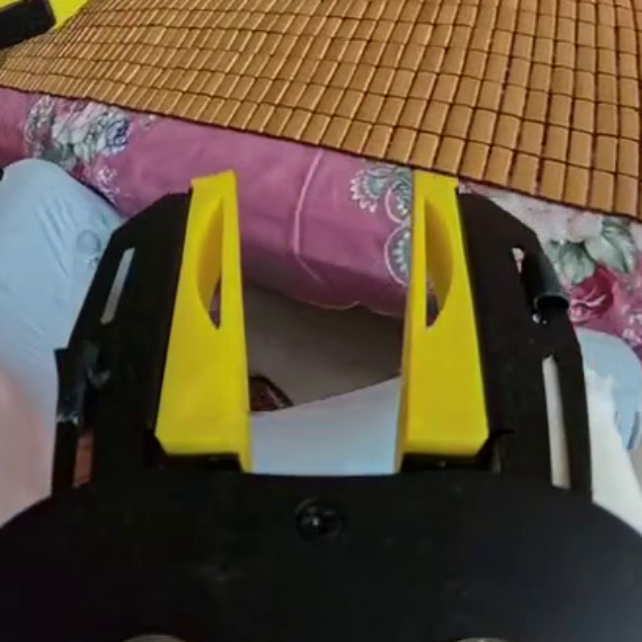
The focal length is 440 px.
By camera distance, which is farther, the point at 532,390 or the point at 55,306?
the point at 55,306

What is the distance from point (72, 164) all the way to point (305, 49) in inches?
17.42

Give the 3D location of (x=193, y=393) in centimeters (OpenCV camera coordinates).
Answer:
(-2.0, 1.3, 7.3)

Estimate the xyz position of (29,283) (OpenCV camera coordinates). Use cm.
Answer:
(-39.0, -2.5, 52.6)

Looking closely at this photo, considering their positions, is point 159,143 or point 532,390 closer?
point 532,390

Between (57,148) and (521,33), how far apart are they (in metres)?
0.79

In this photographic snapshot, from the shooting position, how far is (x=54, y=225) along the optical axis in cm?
57.3

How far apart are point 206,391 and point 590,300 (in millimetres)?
455

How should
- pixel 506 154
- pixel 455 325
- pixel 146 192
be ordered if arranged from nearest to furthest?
1. pixel 455 325
2. pixel 506 154
3. pixel 146 192

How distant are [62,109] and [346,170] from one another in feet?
1.92

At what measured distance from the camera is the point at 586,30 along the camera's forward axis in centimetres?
44.4

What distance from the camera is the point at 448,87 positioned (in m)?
0.48

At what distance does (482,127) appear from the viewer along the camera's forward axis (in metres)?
0.46

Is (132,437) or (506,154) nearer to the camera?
(132,437)

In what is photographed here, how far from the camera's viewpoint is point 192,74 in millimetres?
601

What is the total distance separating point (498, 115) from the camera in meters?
0.46

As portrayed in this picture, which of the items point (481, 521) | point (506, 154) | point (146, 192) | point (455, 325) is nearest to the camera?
point (481, 521)

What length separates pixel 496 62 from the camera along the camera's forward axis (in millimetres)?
472

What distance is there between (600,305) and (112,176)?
0.69 meters

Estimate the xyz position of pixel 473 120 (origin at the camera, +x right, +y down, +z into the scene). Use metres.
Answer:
(0.186, -0.229, 0.468)

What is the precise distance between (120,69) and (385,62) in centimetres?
49.4

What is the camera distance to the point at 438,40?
0.50 m

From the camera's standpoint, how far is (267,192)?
53.1 cm
